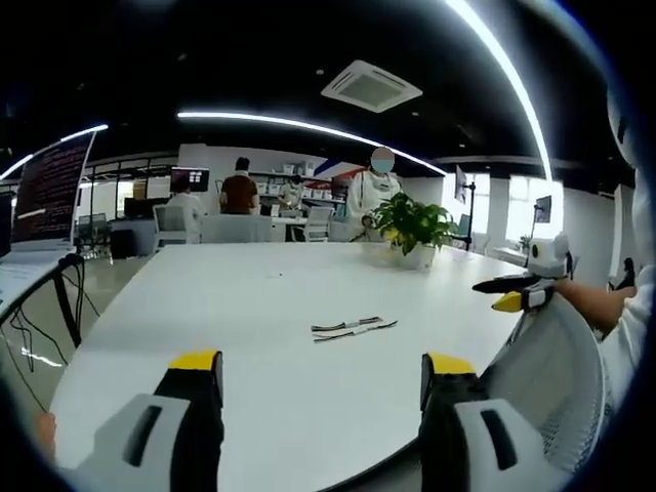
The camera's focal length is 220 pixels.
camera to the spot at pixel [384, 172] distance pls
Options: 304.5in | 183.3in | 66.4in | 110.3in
66.4in

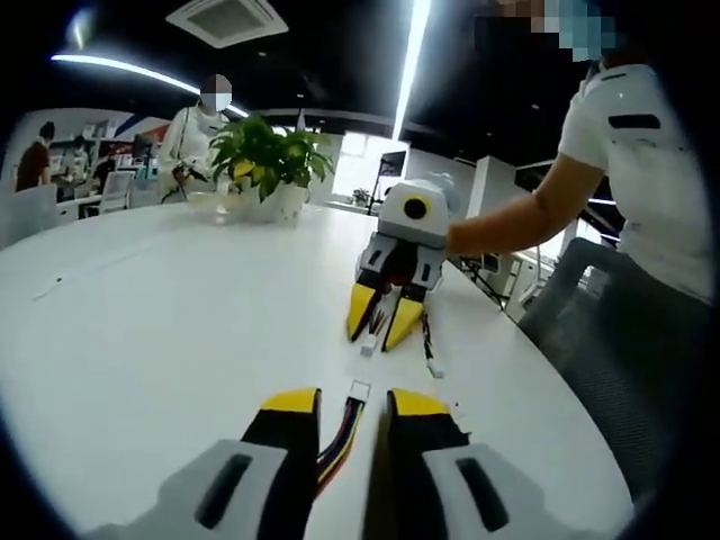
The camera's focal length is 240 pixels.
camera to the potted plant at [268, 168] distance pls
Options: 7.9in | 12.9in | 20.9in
20.9in

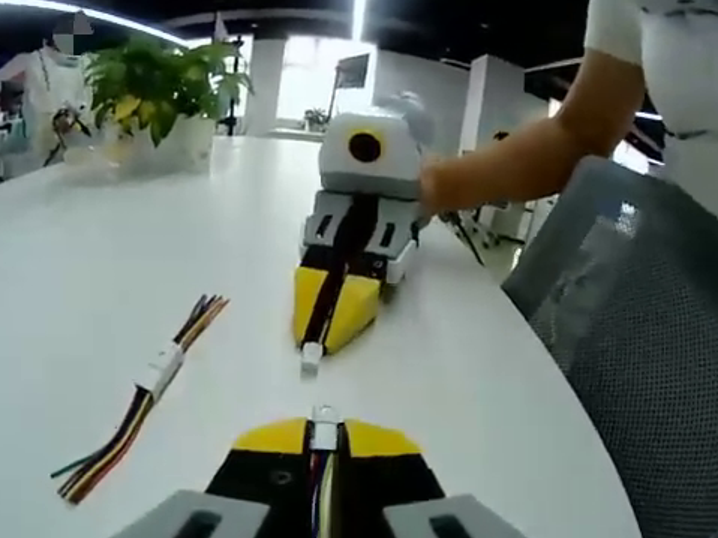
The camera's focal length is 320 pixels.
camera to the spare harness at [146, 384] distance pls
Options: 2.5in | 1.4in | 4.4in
4.4in

